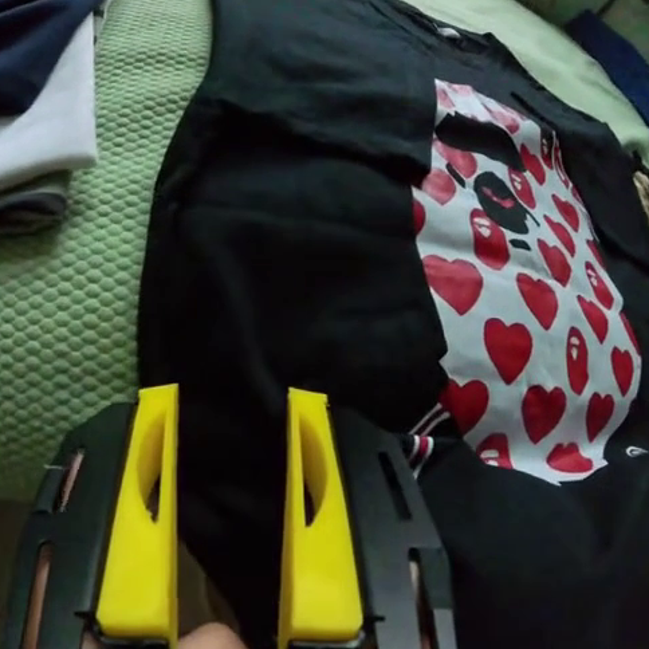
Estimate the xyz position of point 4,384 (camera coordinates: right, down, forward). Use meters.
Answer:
(-0.158, 0.022, 0.142)

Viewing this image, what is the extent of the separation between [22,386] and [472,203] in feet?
1.05

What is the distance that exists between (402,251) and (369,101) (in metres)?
0.13

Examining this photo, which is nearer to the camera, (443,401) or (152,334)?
(152,334)

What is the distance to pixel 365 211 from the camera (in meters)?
0.24

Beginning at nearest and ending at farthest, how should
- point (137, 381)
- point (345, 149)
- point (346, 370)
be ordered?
1. point (137, 381)
2. point (346, 370)
3. point (345, 149)

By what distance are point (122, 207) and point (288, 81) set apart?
0.511 feet

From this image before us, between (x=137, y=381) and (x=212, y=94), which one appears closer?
(x=137, y=381)

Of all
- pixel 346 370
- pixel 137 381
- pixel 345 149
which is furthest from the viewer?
pixel 345 149

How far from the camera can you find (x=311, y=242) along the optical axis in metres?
0.21

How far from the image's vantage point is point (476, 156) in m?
0.32

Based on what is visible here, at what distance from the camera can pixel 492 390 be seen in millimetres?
237

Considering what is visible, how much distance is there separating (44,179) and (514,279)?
30.0cm

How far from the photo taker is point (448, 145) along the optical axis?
0.31 metres

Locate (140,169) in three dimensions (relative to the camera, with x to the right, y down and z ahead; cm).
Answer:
(-10.1, -9.6, 19.7)

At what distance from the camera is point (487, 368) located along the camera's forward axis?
0.24 meters

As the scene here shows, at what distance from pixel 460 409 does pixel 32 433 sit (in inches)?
9.77

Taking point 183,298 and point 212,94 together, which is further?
point 212,94

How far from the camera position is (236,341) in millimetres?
180

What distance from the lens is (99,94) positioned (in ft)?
0.69

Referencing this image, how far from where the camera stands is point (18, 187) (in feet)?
0.50

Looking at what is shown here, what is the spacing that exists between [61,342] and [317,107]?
0.23 m

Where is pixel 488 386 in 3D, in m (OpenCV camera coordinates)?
(0.108, 0.035, 0.236)
